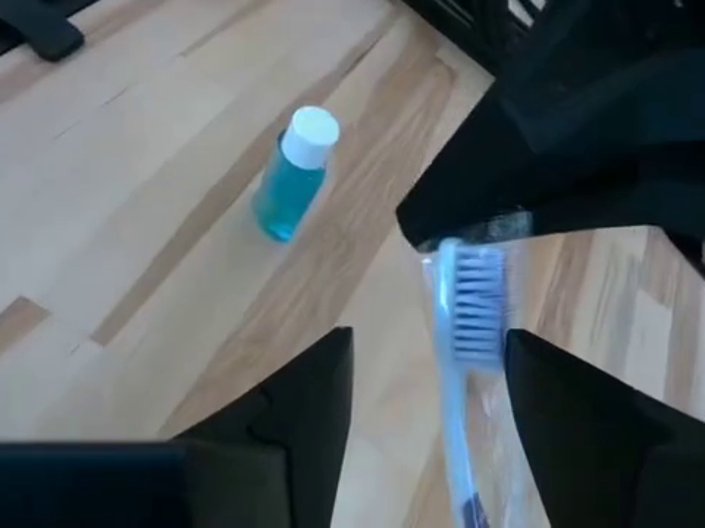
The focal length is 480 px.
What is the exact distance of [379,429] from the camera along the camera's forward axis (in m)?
0.27

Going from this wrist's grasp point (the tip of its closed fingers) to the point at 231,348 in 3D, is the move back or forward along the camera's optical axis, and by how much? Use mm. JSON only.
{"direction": "forward", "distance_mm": 149}

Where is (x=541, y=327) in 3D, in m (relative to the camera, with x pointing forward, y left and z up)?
(0.347, -0.141, -0.048)

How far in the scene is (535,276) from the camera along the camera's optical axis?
36.4cm

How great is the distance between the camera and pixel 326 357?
8.8 centimetres

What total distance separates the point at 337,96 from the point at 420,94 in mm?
79

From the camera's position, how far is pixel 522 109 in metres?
0.10

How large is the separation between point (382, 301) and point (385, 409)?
67 millimetres

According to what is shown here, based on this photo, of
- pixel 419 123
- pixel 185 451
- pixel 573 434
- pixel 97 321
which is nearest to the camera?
pixel 185 451

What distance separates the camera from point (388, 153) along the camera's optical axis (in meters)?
0.35

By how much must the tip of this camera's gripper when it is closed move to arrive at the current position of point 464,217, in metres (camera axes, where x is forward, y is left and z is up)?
(0.000, -0.008, 0.030)

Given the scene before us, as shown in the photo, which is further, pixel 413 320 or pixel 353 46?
pixel 353 46

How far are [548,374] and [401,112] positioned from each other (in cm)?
32.9

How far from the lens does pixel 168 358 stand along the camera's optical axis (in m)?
0.24

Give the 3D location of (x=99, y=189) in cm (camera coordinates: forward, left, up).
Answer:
(26.3, 13.5, 3.9)

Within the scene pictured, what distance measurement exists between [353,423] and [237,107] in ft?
0.70

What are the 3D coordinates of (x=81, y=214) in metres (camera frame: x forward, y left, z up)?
(0.255, 0.139, 0.025)

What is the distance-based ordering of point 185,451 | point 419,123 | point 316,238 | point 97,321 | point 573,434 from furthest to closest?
point 419,123, point 316,238, point 97,321, point 573,434, point 185,451

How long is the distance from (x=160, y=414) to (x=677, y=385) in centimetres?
39.3

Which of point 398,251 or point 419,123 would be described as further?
point 419,123

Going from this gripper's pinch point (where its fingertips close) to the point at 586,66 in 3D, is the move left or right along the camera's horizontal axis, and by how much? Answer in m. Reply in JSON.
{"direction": "right", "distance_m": 0.031}

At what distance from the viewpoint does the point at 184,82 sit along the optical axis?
0.31 meters

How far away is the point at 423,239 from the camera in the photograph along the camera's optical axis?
11.4 centimetres

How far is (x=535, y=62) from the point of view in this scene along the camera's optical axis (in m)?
0.10

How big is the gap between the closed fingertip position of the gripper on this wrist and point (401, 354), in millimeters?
190

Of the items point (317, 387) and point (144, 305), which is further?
point (144, 305)

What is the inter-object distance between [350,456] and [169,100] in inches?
9.33
